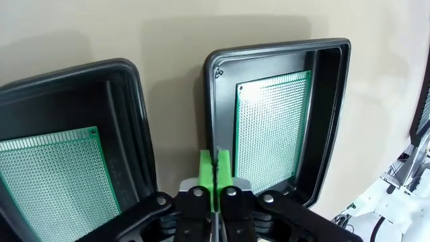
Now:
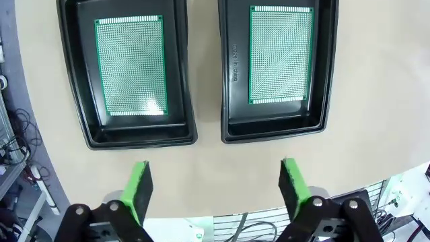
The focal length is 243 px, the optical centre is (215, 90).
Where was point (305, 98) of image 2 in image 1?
[294, 173]
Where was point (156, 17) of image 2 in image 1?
[88, 131]
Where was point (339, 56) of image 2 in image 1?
hidden
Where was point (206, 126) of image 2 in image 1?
hidden
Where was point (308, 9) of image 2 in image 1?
[305, 74]
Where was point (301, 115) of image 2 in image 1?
[288, 193]
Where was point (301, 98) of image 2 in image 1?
[289, 175]
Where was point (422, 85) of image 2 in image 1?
[388, 111]
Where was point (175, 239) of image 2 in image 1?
out of view
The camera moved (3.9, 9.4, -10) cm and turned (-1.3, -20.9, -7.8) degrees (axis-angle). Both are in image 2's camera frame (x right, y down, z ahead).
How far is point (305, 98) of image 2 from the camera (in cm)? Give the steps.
In image 1: (294, 173)
Lens distortion: too large to triangulate
Depth by eye ~ 31.0 cm
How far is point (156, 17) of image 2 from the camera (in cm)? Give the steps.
In image 1: (88, 131)
Lens distortion: too large to triangulate
Depth by eye ~ 25.1 cm
